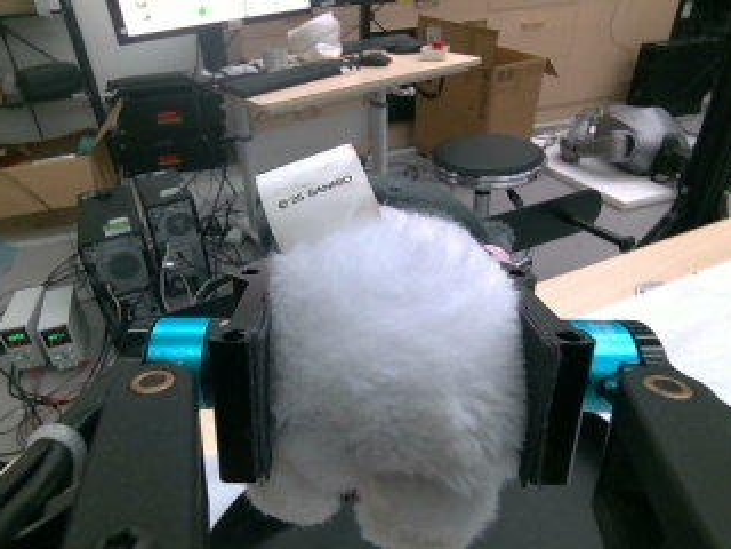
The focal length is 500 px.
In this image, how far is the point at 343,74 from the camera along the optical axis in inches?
58.91

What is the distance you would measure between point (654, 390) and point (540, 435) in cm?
1.9

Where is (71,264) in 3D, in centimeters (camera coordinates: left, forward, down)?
(114.0, 184.0, -4.0)

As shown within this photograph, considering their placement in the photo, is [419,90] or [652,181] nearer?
[652,181]

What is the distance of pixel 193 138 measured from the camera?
2539 millimetres

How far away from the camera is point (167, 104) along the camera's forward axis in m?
2.405

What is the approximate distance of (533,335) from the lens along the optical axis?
8.3cm

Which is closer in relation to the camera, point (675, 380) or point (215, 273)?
point (675, 380)

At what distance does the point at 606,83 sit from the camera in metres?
3.147

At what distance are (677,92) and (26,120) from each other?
11.814 ft

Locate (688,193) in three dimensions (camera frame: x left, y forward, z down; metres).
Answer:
(-0.870, 1.395, -0.219)

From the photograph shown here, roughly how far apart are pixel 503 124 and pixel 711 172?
3.339ft

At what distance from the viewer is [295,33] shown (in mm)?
1616

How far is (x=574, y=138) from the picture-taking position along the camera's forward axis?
8.101 feet

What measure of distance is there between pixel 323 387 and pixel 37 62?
10.016 feet

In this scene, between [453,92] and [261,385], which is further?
[453,92]

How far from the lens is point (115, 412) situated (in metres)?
0.060

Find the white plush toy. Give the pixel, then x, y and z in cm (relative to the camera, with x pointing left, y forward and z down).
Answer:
(384, 369), at (-0.3, 7.7, 1.5)
